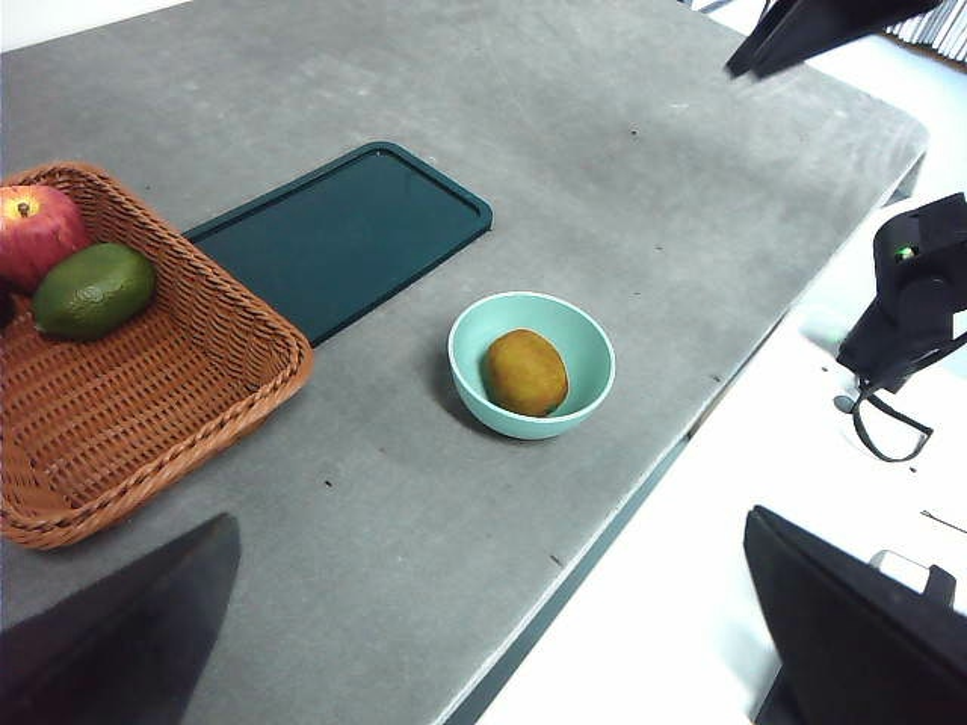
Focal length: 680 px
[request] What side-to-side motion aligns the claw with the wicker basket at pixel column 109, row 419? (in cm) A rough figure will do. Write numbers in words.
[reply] twenty-five centimetres to the left
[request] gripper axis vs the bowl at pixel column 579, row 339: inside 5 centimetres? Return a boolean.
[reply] false
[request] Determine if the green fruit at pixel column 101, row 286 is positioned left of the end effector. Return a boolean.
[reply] true
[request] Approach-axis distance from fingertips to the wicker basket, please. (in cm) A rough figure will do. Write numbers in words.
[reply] thirty-one centimetres
